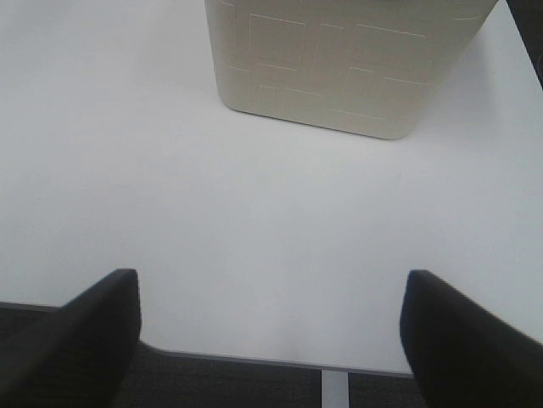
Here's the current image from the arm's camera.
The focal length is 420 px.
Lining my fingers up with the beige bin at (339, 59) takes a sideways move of 2.1 inches right.
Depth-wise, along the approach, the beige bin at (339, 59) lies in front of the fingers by 8.6 inches.
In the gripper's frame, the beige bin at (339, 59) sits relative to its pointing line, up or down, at 2.0 inches up.
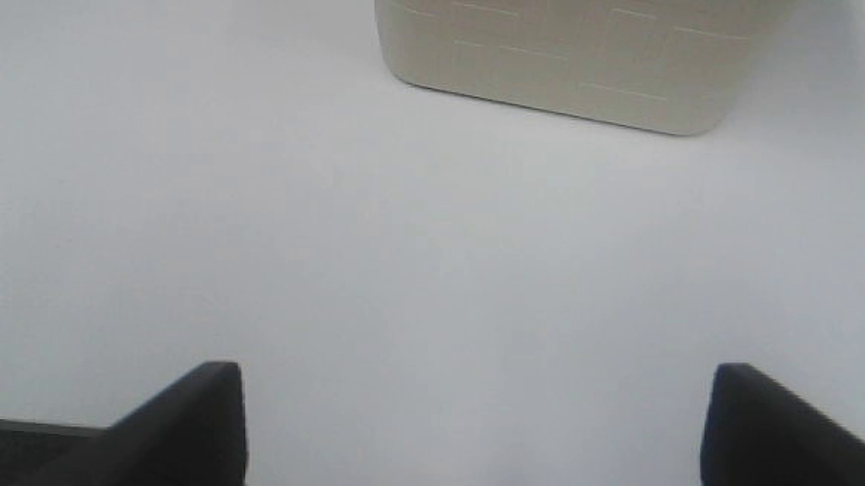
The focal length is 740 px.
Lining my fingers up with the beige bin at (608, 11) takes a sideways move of 2.4 inches right.
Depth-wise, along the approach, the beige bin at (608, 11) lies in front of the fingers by 8.8 inches.
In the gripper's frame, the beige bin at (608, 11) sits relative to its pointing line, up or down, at 1.7 inches up.
